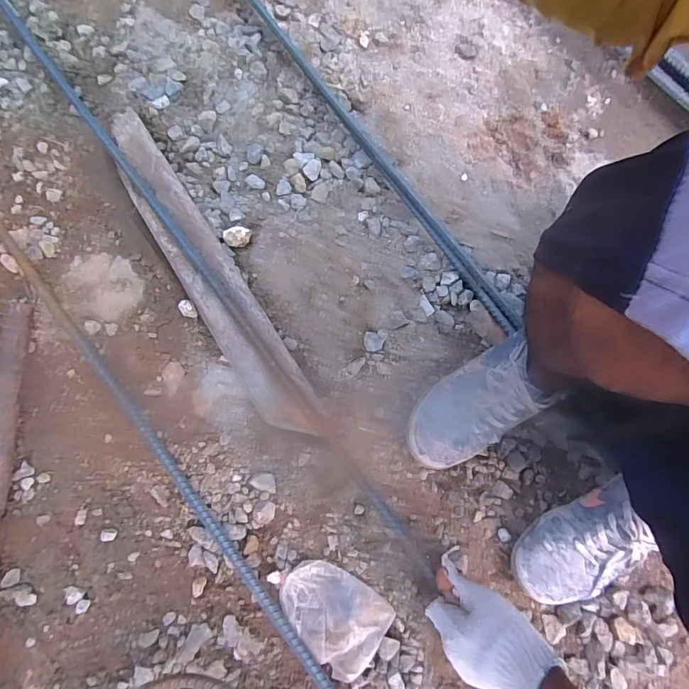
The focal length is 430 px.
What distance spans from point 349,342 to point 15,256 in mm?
517

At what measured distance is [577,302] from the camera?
17.8 centimetres

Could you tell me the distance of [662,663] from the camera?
1.721 ft

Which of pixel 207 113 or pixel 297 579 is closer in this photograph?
pixel 297 579

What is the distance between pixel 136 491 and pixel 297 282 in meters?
0.358

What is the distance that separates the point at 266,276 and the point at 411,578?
1.506 feet

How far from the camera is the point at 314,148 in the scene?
701 mm

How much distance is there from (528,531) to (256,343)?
43.2cm

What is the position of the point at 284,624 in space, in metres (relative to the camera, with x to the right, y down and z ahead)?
(-0.071, 0.329, 0.505)

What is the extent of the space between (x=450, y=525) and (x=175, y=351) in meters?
0.445

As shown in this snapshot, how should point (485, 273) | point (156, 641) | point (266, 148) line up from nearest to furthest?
point (156, 641) → point (485, 273) → point (266, 148)

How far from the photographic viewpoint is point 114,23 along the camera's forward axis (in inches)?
30.25

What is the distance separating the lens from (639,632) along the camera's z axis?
0.529 meters

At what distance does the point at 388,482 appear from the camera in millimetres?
583

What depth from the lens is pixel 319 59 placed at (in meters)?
0.742

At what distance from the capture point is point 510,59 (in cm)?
76.3

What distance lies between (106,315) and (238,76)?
18.29 inches

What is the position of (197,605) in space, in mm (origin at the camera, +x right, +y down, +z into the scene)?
(-181, 322, 528)

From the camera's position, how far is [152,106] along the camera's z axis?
0.721m

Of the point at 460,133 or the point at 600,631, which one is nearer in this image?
the point at 600,631

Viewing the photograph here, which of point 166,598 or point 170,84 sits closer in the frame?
point 166,598

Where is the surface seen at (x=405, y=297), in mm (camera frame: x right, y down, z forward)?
(92, -70, 650)

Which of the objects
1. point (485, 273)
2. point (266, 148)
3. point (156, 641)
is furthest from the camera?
point (266, 148)
